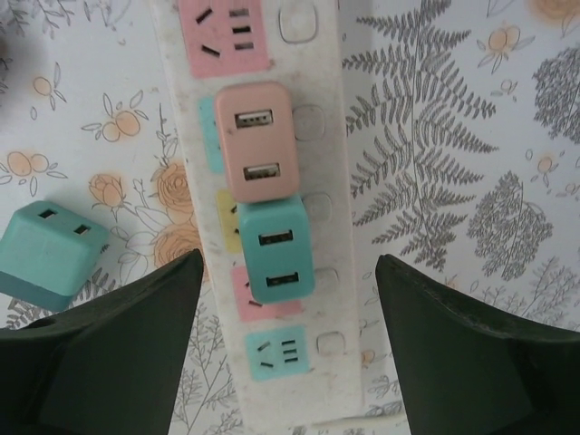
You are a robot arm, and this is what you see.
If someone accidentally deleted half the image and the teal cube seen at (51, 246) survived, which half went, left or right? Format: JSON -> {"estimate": "right"}
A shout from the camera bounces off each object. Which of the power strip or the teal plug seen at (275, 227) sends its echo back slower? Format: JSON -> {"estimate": "the power strip"}
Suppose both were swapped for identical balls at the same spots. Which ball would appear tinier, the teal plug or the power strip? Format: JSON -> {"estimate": "the power strip"}
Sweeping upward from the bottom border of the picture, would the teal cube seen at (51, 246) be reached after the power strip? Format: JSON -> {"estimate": "yes"}
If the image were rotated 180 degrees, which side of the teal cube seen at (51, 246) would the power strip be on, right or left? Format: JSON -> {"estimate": "left"}
